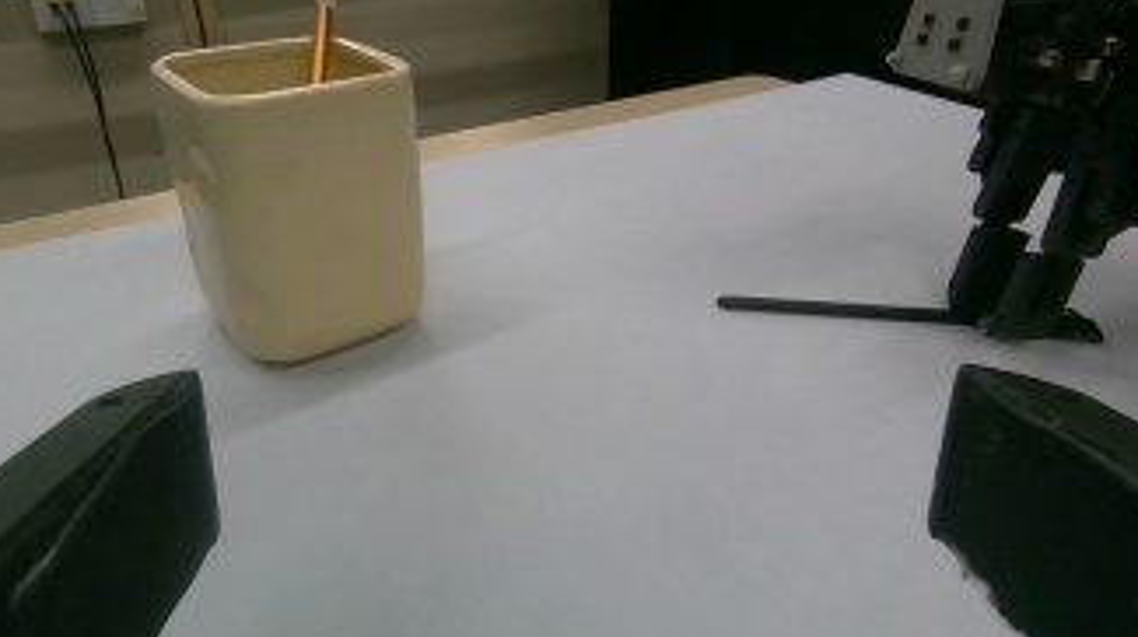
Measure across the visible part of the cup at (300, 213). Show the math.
Physical size: about 13.5 cm
Edge pixels: (277, 38), (319, 354)
Size in the image = sqrt((319 - 277)^2 + (354 - 38)^2) = 319 px
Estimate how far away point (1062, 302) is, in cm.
30.8
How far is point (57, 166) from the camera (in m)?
1.330
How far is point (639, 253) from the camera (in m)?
0.395
